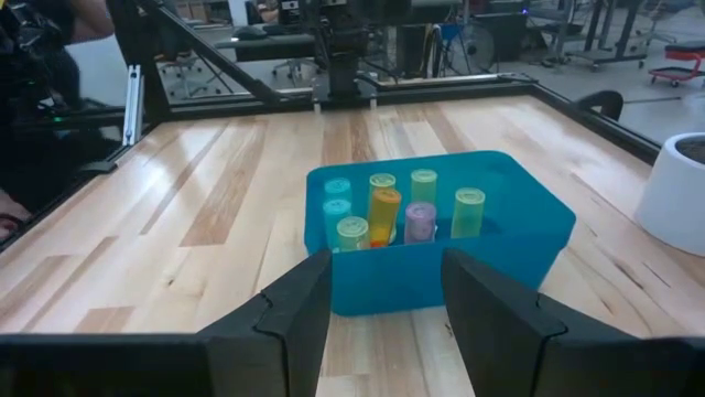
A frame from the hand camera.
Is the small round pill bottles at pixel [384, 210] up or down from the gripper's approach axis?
down
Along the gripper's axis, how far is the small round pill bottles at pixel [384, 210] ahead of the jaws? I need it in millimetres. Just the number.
172
